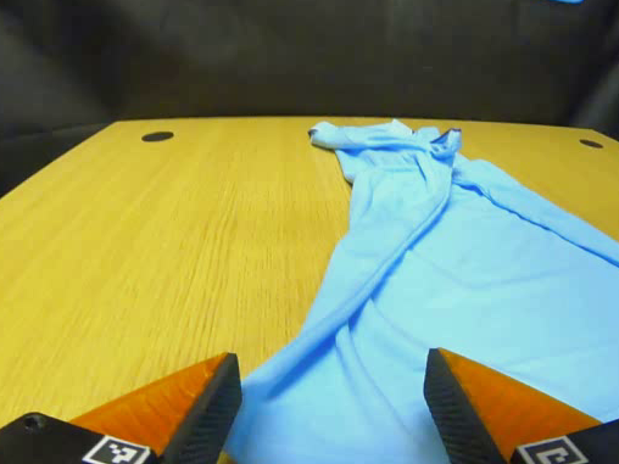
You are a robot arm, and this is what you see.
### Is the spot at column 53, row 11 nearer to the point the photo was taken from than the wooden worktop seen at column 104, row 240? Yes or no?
no

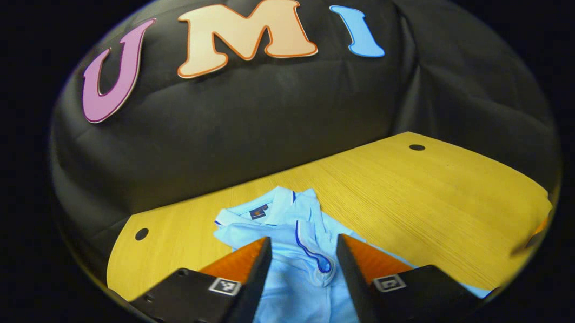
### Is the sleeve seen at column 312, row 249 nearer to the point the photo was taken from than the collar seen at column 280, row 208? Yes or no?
yes

